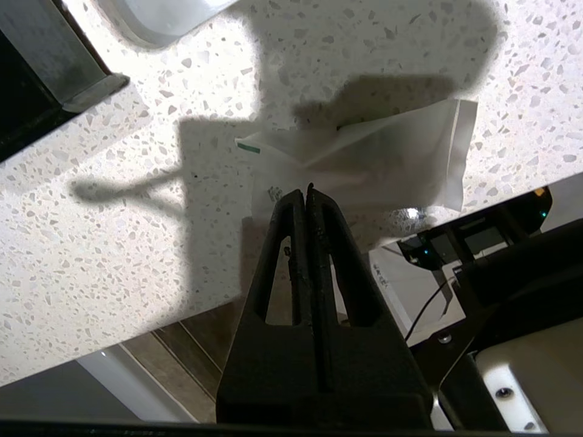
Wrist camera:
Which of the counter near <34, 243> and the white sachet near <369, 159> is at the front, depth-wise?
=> The white sachet, I think.
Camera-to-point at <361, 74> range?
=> About 16.4 centimeters from the camera.
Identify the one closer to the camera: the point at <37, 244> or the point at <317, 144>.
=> the point at <317, 144>
